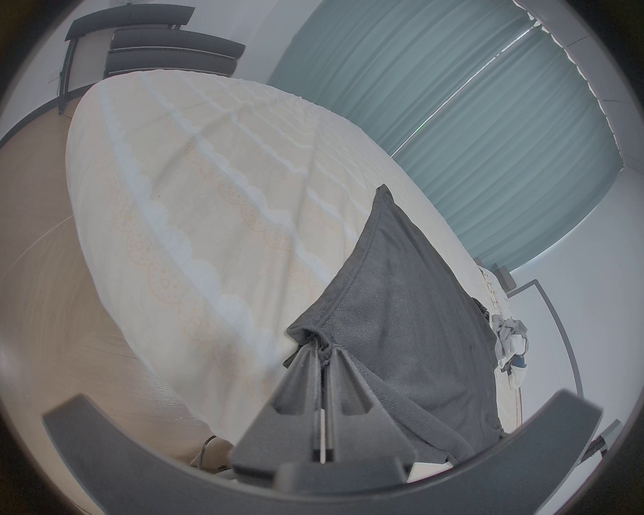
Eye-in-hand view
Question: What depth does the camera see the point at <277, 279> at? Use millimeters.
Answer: 116

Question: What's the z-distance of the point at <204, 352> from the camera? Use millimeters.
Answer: 73

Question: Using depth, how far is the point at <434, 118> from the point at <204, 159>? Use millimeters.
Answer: 1734

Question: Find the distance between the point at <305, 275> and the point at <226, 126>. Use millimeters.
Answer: 211

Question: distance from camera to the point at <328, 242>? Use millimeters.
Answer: 170

